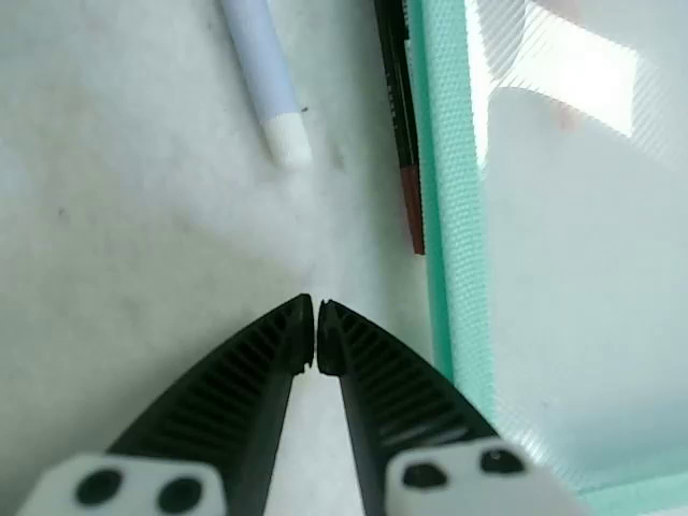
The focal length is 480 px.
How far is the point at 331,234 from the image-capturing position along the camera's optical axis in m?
0.16

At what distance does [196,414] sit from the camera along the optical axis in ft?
0.30

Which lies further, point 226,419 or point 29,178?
point 29,178

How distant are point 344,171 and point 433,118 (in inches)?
1.39

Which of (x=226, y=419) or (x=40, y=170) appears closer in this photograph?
(x=226, y=419)

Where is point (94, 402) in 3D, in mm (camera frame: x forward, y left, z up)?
(148, 79, -44)

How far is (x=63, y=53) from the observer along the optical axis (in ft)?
0.47

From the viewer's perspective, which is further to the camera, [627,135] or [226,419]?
[627,135]

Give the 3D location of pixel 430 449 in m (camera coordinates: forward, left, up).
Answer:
(0.081, -0.013, -0.032)

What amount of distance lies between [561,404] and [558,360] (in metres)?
0.02

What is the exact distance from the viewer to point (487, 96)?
0.17 m

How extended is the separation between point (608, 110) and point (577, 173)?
2.6 centimetres

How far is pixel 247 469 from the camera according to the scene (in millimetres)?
84

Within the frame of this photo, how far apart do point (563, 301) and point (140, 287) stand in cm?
14.9

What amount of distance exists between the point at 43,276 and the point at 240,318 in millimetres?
58

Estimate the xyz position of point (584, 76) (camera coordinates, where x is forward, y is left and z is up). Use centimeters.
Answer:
(17.9, -8.5, 6.7)

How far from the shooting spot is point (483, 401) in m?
0.15

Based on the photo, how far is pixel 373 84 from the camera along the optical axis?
0.540 feet

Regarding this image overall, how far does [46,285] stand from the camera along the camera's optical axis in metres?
0.14

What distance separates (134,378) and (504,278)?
130 mm

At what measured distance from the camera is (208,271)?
0.506 ft
